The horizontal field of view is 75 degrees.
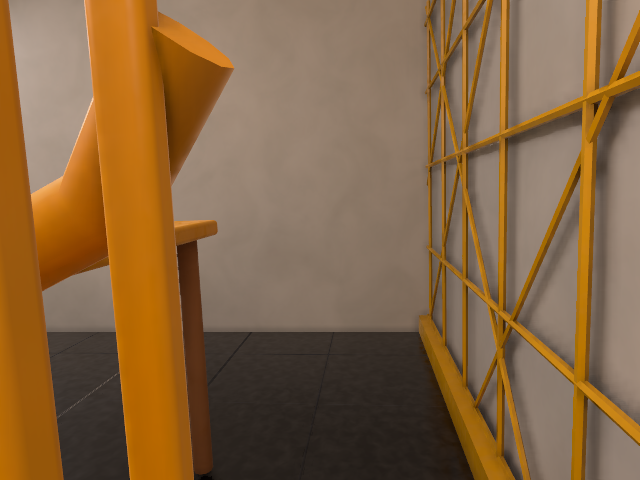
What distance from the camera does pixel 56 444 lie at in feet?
0.471

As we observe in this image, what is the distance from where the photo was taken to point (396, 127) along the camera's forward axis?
2297 mm

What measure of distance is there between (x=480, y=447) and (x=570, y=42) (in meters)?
1.025

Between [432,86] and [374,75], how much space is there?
32.1 cm

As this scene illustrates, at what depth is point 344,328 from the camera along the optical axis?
2.462 meters

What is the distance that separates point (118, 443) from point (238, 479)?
0.495 m

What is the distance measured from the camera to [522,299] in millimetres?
915

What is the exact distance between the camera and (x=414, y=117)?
2280 millimetres

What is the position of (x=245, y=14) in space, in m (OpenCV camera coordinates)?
(-0.417, -1.263, 2.317)

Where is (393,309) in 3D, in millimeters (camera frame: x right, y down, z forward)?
(429, 406, 2417)

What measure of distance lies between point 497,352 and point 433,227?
126.7cm

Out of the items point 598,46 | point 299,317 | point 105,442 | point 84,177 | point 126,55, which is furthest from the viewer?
point 299,317

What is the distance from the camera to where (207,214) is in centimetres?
247.4

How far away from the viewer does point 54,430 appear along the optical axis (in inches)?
5.61

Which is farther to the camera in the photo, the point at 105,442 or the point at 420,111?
the point at 420,111

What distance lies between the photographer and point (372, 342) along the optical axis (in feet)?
7.464

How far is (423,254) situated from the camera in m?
2.361

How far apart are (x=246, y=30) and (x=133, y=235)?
2.436 m

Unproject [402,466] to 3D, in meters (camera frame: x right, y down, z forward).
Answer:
(0.248, 0.681, 1.244)

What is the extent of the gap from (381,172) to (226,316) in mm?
1269

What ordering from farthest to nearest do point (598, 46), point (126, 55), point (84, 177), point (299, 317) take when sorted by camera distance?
point (299, 317) > point (598, 46) > point (84, 177) > point (126, 55)

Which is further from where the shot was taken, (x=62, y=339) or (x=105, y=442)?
(x=62, y=339)

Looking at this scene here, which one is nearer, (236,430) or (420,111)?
(236,430)
